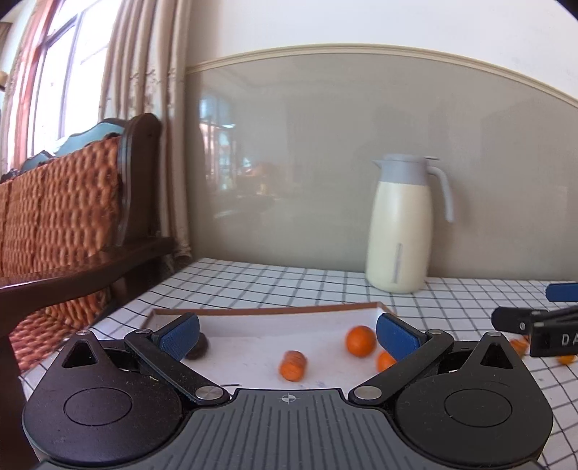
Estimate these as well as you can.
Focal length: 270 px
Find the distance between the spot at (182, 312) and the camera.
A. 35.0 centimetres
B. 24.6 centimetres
A. 35.0 centimetres
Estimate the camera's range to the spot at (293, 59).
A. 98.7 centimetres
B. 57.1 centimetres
B. 57.1 centimetres
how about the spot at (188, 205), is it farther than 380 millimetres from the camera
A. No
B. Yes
B. Yes
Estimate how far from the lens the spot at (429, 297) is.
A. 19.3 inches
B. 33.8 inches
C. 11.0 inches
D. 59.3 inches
A. 19.3 inches
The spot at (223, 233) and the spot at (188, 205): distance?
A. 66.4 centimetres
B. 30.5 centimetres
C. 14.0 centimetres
C. 14.0 centimetres
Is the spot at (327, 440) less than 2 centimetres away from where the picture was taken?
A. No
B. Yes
A. No
